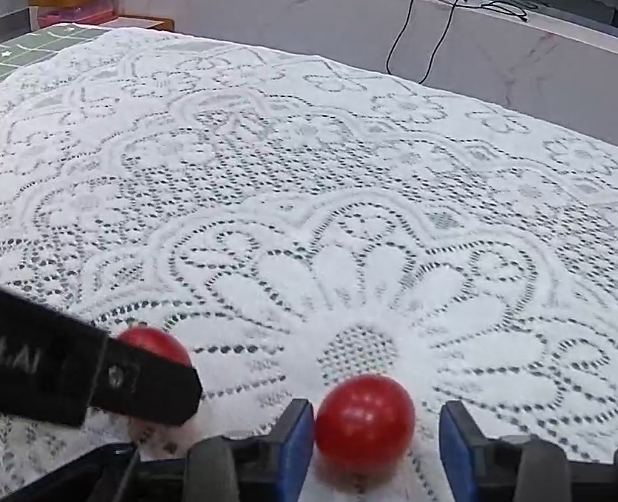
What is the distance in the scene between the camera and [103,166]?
1.052 ft

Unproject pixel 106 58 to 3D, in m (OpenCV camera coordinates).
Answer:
(-0.203, -0.189, 0.498)

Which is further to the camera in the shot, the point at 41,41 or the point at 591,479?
the point at 41,41

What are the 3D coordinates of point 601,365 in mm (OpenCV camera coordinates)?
(121, 47, 205)

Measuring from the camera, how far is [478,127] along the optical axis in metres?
0.391

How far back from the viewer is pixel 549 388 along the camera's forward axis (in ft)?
0.640

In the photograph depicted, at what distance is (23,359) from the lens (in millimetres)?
78

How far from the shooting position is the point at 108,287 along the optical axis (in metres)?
0.232

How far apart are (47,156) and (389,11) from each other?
4.287 feet

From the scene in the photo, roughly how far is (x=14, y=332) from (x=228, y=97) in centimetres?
36.0

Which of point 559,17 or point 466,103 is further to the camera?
point 559,17

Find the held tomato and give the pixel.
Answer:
[154, 347]

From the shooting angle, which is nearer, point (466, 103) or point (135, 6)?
point (466, 103)

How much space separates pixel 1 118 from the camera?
0.385 metres

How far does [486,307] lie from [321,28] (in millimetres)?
1487

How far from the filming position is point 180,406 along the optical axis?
0.458ft

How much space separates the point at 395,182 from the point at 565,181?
120 millimetres

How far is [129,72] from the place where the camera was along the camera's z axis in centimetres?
46.9

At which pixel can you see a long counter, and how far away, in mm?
(461, 29), 1354 mm
